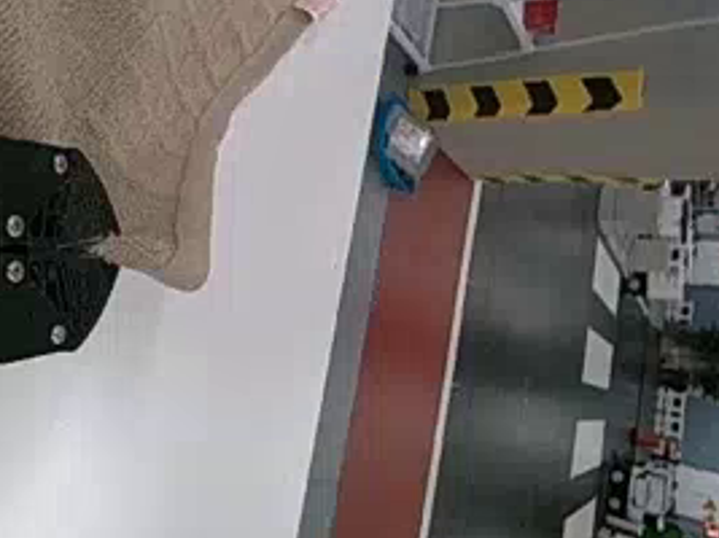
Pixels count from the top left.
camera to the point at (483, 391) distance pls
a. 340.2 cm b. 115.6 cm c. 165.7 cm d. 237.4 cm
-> a
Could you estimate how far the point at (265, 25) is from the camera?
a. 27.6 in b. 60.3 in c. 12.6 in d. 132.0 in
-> c
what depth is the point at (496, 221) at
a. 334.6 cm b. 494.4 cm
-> a
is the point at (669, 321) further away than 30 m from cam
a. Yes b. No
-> b
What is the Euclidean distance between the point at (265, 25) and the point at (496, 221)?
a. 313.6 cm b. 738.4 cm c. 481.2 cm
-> a
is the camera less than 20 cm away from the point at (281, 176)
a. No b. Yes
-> a
